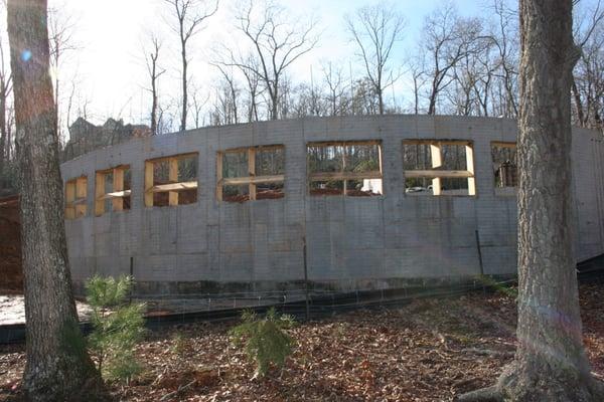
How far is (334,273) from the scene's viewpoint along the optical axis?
34.0ft

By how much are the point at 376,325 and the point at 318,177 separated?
3.93m

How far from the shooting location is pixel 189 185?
468 inches

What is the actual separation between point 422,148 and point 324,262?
27022mm

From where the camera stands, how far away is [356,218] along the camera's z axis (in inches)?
412

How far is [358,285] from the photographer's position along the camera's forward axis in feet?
33.9

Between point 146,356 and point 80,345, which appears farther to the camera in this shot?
point 146,356

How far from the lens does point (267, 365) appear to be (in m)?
4.79

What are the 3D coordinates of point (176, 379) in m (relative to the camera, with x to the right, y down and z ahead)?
(-1.32, 1.89, 5.21)

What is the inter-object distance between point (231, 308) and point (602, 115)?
26.7 metres

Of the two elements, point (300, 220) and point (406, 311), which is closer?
point (406, 311)

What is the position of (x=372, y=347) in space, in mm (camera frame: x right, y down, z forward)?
(878, 1813, 6105)

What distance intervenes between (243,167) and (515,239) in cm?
2596

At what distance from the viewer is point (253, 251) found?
10.8m

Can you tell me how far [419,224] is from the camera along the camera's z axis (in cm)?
1044

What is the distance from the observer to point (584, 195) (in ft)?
37.9

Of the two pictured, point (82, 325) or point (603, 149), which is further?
point (603, 149)

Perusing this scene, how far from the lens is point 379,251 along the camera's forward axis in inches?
408

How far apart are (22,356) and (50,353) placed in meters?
3.12

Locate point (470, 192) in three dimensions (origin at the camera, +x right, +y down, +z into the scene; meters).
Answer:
(3.79, -0.19, 11.08)

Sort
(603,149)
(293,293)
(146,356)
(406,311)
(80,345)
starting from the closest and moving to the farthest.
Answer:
(80,345) → (146,356) → (406,311) → (293,293) → (603,149)

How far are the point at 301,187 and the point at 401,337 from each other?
4723 mm

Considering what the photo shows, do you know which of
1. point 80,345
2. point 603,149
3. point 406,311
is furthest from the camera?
point 603,149
